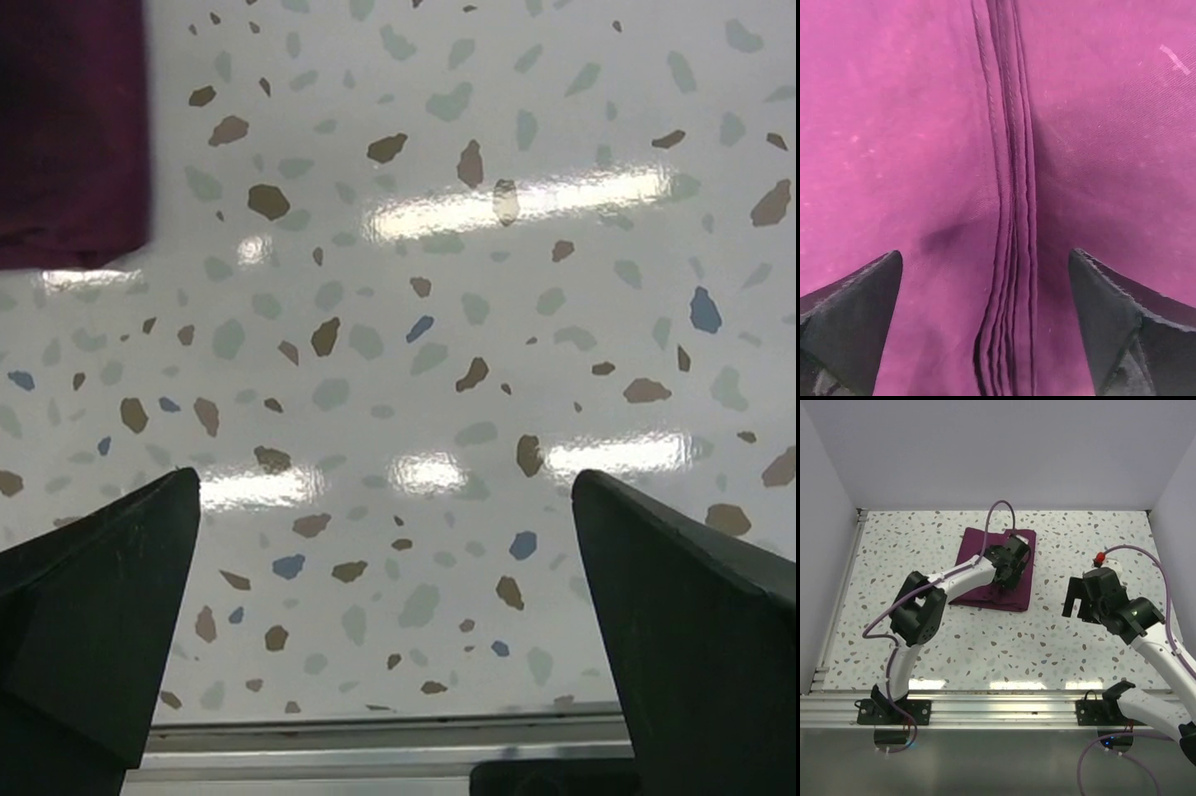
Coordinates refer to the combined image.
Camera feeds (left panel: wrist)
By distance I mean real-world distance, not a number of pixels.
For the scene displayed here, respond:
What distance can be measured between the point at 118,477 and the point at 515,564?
212 millimetres

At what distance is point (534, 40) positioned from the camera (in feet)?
0.95

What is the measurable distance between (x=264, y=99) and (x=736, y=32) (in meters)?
0.21

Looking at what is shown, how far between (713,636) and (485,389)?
0.758 ft

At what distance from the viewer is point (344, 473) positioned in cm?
32.9

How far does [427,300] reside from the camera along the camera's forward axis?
0.31 metres

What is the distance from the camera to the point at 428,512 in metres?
0.33

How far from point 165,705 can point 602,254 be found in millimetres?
333

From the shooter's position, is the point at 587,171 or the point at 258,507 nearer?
the point at 587,171

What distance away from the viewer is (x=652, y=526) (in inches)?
4.18

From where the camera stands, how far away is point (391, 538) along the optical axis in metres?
0.33

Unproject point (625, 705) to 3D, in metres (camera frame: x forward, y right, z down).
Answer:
(0.117, 0.041, 0.056)

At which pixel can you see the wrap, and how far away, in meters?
(30, 133), 0.299 meters

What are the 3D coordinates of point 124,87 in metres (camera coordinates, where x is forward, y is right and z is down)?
(0.301, -0.127, -0.144)

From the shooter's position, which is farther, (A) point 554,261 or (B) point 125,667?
(A) point 554,261

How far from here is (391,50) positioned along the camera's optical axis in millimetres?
296

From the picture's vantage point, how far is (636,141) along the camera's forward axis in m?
0.29

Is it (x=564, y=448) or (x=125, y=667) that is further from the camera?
(x=564, y=448)
